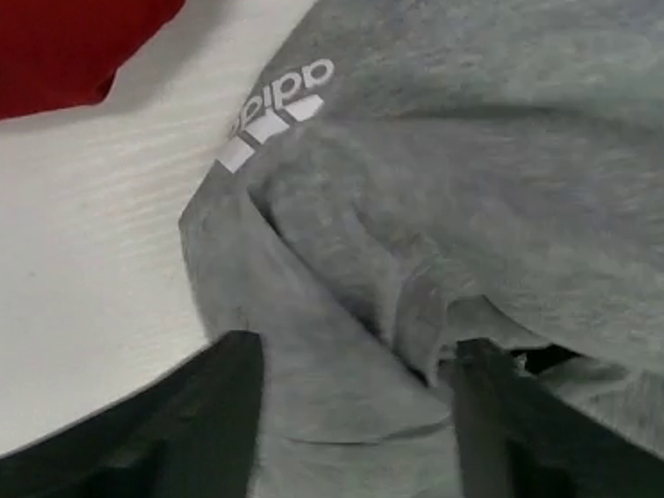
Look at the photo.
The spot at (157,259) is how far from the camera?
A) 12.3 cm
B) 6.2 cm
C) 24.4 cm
C) 24.4 cm
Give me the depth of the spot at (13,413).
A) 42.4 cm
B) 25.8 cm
B) 25.8 cm
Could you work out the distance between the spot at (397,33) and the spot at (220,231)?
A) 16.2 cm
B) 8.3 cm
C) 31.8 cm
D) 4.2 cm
B) 8.3 cm
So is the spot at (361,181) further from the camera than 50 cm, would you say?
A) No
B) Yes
A) No
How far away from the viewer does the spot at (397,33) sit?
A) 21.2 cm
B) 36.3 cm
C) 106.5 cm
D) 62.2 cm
A) 21.2 cm
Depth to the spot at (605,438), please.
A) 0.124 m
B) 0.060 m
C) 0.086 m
C) 0.086 m
